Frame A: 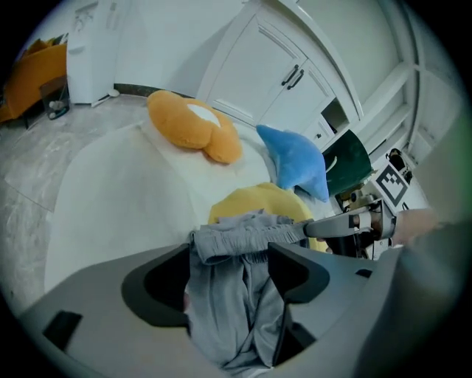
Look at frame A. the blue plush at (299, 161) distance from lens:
30.6 centimetres
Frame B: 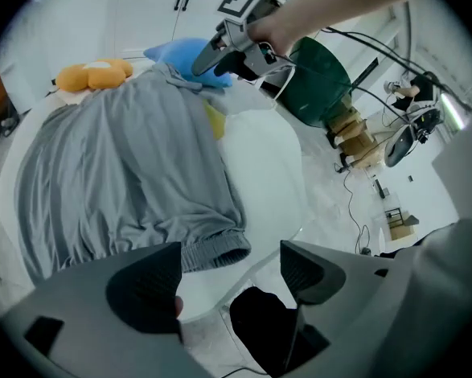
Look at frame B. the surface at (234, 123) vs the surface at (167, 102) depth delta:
8.7 centimetres
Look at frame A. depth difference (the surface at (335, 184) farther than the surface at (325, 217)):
71.7 centimetres
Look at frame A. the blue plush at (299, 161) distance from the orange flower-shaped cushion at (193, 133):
30.1 centimetres
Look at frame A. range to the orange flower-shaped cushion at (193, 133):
20.3 centimetres
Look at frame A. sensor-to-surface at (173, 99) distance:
19.1 centimetres
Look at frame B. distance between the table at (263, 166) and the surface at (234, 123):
12.8 centimetres
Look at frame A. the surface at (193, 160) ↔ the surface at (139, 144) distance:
11.6 centimetres
